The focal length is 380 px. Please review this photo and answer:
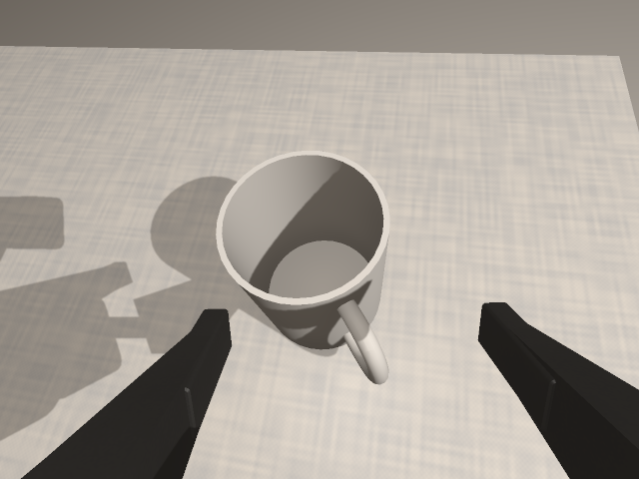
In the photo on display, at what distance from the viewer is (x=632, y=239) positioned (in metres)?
0.273

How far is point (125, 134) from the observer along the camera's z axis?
0.373 m

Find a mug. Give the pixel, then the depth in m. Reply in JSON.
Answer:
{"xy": [311, 250], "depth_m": 0.291}

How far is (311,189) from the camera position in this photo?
23.0cm

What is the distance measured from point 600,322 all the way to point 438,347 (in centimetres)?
10.8

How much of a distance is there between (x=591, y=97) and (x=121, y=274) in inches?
16.90

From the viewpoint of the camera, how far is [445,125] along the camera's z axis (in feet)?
1.103

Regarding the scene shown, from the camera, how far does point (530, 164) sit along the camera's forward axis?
30.9 cm

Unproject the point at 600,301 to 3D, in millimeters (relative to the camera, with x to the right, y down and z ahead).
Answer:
(191, 42, 256)

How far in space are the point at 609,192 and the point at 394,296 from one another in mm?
187

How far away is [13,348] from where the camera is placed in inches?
11.22

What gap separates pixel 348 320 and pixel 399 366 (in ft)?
0.323

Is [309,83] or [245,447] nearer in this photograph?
[245,447]

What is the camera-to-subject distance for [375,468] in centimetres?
22.7

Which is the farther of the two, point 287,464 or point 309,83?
point 309,83

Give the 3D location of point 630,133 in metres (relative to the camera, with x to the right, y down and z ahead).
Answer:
(0.258, -0.088, 0.313)

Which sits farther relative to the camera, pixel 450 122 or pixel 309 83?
pixel 309 83

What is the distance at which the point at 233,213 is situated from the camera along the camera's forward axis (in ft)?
0.654
